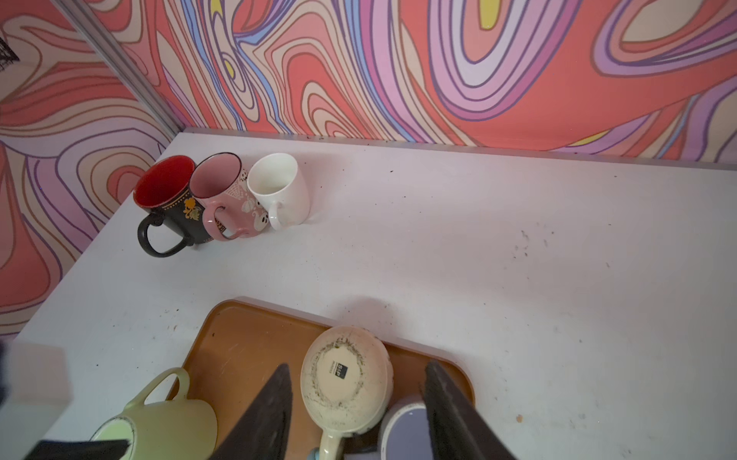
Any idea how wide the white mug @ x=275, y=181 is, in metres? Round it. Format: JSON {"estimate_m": 0.08}
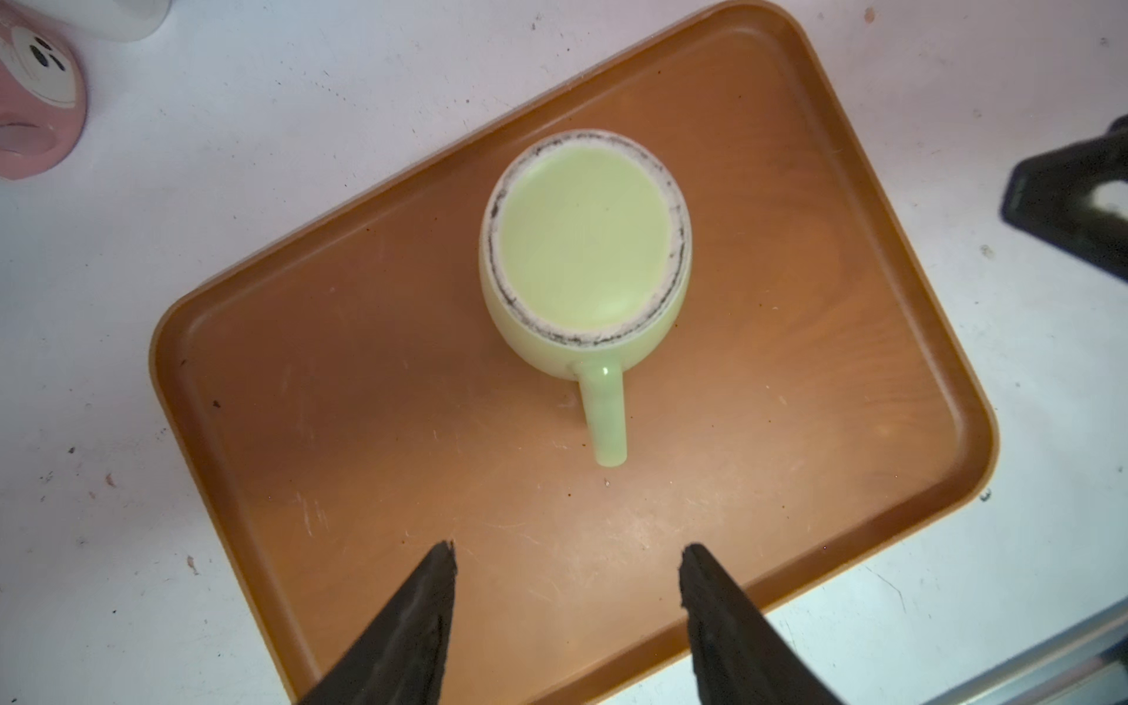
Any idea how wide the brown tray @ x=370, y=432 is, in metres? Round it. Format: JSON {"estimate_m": 0.26}
